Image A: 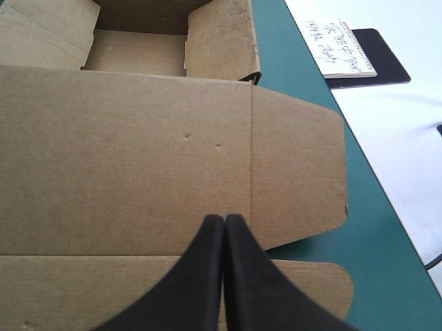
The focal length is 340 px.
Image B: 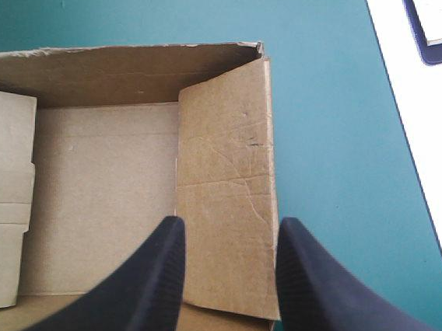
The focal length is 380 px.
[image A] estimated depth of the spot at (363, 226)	399 mm
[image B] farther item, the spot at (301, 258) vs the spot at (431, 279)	the spot at (431, 279)
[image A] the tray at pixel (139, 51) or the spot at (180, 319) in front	the spot at (180, 319)
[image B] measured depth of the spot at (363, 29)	387 mm
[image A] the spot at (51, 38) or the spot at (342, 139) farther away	the spot at (51, 38)
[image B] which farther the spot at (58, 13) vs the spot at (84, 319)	the spot at (58, 13)
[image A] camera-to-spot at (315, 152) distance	347 mm
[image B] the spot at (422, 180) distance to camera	358 mm
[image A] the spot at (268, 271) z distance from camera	83 mm
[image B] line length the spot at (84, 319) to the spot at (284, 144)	321 mm
